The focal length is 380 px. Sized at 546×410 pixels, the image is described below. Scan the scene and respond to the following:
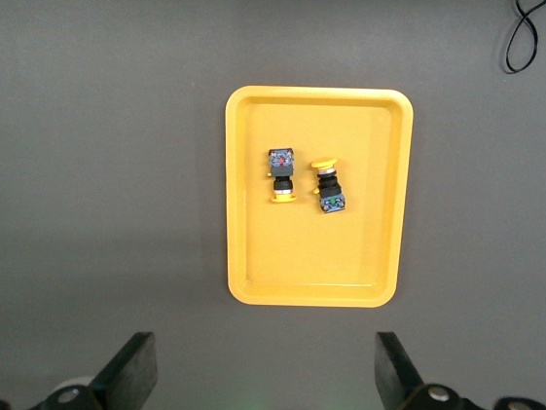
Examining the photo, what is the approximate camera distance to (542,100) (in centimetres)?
53.9

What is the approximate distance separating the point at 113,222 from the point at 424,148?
0.502 m

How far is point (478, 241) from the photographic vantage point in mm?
590

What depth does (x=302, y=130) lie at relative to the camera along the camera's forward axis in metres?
0.564

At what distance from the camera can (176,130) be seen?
576 millimetres

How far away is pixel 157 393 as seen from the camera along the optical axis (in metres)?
0.680

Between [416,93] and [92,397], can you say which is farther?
[416,93]

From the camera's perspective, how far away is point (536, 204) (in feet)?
1.877

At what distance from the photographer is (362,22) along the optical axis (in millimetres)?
530

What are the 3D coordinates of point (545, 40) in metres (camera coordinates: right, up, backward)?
(0.385, 0.233, -0.522)

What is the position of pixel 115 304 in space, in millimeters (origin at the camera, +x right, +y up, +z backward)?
(-269, -170, -644)

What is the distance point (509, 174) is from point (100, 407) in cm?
62.4

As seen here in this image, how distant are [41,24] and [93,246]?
0.338 m

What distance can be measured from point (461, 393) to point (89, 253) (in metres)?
0.691

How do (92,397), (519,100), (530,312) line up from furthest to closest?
(530,312) > (519,100) > (92,397)

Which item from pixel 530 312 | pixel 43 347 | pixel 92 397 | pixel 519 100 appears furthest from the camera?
pixel 43 347

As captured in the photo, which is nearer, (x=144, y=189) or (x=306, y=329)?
(x=144, y=189)

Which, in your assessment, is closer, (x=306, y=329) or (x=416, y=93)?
(x=416, y=93)

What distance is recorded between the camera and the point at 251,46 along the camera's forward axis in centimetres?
54.4

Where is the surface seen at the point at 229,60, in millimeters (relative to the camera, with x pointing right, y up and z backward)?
(-63, 209, -550)

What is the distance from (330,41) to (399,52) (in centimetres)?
10.0

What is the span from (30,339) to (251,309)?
0.399 m

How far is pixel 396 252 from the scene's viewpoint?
1.884 feet
